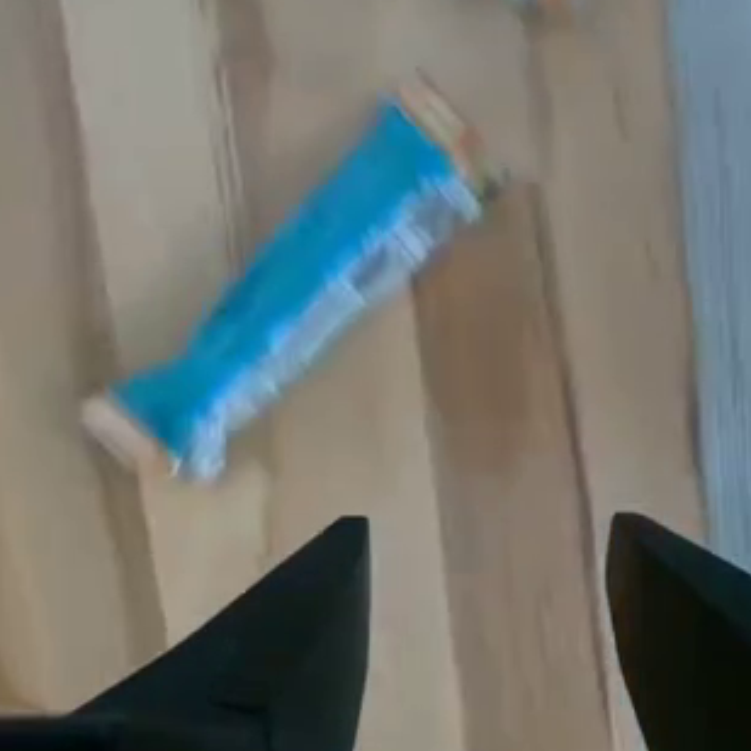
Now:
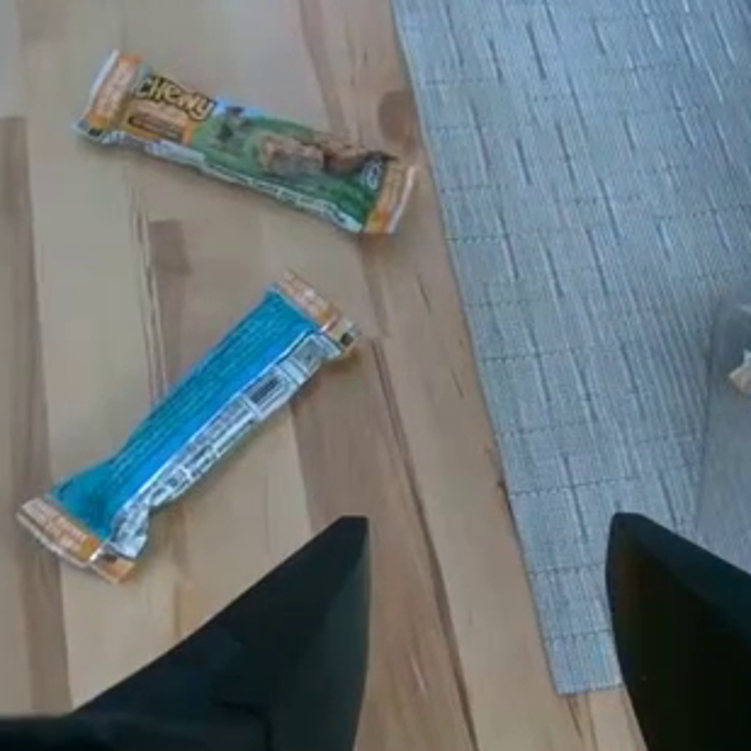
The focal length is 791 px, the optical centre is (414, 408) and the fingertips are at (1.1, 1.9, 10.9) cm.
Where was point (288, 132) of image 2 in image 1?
out of view
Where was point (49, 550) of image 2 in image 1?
[123, 460]
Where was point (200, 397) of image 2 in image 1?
[289, 275]
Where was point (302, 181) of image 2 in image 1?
out of view
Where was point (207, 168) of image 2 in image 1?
out of view
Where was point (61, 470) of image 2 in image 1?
[129, 358]
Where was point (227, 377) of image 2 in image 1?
[324, 249]
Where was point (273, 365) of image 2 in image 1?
[386, 236]
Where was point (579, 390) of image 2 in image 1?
out of view
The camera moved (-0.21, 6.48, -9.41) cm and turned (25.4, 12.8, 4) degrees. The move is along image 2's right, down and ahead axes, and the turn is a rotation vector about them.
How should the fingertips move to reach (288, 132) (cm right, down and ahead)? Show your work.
Same point in image 1: out of view, so can't triangulate
Depth by eye ≈ 32.3 cm
Right of the camera = (x - centre x) × depth / focal length = (288 - 414) × 32.3 / 791 = -5.1 cm
Down from the camera = (y - centre y) × depth / focal length = (132 - 408) × 32.3 / 791 = -11.3 cm
From the fingertips = (right, down, depth) - fingertips = (-5.1, -11.3, 32.3) - (1.1, 1.9, 10.9) = (-6.2, -13.2, 21.4) cm
Between the fingers? no
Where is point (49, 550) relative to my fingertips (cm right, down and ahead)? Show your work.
Same point in image 1: (123, 460)
Lens distortion: small
Corrected for the turn = (123, 460) rotated by (-25.4, -12.8, -4) degrees = (-152, 922)
Parallax in y = 922 - 550 = 372 px
Pixels from centre = 922 - 408 = 514 px
Depth = (focal length × move down - pixels from centre × move ahead) / parallax = (791 × 6.48 - 514 × (-9.41)) / 372 = (5125.68 - (-4836.74)) / 372 = 9962.42 / 372 = 26.8 cm
Right of the camera ≈ -12.5 cm
Down from the camera ≈ 4.9 cm
From the fingertips = (right, down, depth) - fingertips = (-12.5, 4.9, 26.8) - (1.1, 1.9, 10.9) = (-13.6, 3.0, 15.9) cm
Between the fingers? no
